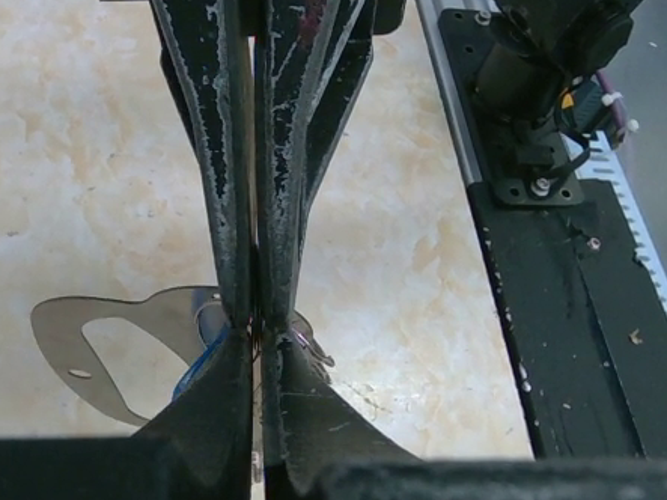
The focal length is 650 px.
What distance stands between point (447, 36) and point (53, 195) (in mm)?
341

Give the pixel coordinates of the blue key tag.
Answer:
[194,371]

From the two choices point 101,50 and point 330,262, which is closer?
point 330,262

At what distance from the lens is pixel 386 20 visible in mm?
164

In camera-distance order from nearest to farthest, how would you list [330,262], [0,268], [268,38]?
[268,38], [0,268], [330,262]

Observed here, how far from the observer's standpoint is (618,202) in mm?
500

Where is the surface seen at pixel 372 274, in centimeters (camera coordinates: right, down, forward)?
(2.4, 1.6, 42.3)

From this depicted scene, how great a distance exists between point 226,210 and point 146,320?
26.9cm

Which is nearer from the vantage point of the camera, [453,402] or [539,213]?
[453,402]

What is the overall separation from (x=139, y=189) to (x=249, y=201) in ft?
1.03

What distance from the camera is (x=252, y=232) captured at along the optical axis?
12.2 cm

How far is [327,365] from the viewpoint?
15.07 inches

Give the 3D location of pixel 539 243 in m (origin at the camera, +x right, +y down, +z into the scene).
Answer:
(0.141, -0.005, 0.467)

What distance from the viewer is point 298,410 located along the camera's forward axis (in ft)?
0.30

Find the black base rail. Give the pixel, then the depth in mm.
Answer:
(577, 324), 440 mm

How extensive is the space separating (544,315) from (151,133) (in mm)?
287

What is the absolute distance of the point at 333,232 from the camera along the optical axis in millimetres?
432

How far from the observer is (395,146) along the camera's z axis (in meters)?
0.48

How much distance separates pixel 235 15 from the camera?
0.11 m
